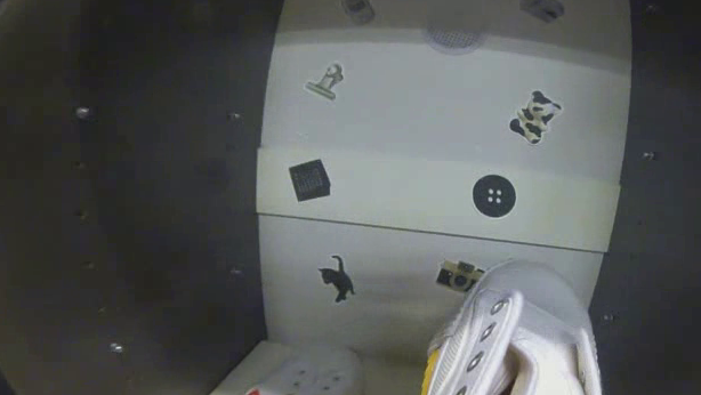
Operator: How much deeper does the black cat near column 338, row 277 sit in the image than the round black button near column 493, row 195? Reply in plain English.
Robot: 5.0cm behind.
Operator: How much deeper does the cabinet floor near column 381, row 392 sit in the image than the shoe cabinet near column 176, row 209? Reply in plain English.
Robot: 4.1cm behind.
Operator: How much deeper does the spot at pixel column 566, row 147 sit in the image than the spot at pixel column 129, row 330? Reply in plain English.
Robot: 8.8cm behind.
Operator: How much deeper does the dark square near column 309, row 179 sit in the image than the spot at pixel column 525, row 257? Reply in plain English.
Robot: 5.2cm behind.
Operator: Let me know the depth of the pale back panel near column 444, row 129. Reply in plain English.
Robot: Somewhere near 32.6cm.
Operator: I'd like the distance from the camera to the spot at pixel column 137, row 380. Reply in plain English.
Robot: Its depth is about 20.3cm.
